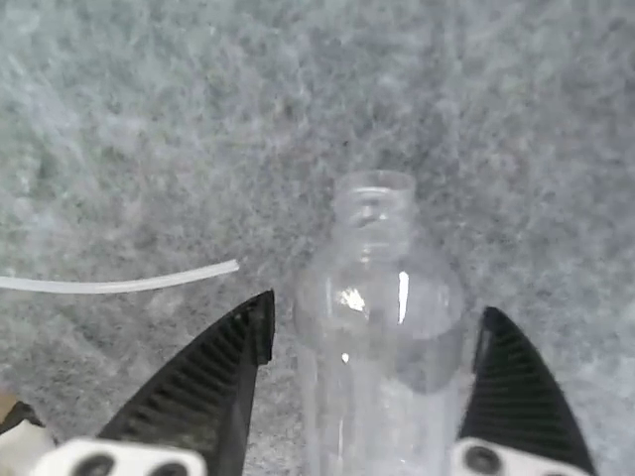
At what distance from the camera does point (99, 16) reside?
10.5 cm

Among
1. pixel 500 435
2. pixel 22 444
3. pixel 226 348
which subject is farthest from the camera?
pixel 22 444

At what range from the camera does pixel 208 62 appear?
4.34 inches

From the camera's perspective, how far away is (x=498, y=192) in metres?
0.13

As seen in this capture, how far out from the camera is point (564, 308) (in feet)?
0.47

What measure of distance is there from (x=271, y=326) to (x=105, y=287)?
0.163 feet

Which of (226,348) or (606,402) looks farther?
(606,402)

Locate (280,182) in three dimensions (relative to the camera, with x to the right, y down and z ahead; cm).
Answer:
(-1.3, -1.5, 12.2)

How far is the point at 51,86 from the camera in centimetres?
11.0

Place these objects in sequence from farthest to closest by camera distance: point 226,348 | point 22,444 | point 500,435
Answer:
point 22,444
point 226,348
point 500,435

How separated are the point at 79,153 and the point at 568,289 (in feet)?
0.48

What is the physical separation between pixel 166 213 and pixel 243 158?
0.03 metres

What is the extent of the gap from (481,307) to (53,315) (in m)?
0.13

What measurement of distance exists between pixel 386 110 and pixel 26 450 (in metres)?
0.16

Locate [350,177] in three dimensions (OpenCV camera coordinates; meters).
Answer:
(0.006, -0.017, 0.123)

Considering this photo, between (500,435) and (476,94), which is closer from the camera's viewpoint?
(500,435)

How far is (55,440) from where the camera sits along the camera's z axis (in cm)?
15.1

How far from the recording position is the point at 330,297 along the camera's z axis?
13.1 cm

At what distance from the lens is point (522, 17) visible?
11.2 centimetres

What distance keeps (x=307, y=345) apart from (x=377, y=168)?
0.06 meters

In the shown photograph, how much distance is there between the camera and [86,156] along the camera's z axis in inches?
4.58

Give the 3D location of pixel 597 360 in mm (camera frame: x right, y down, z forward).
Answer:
(90, 40, 149)

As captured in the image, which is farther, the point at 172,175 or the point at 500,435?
the point at 172,175
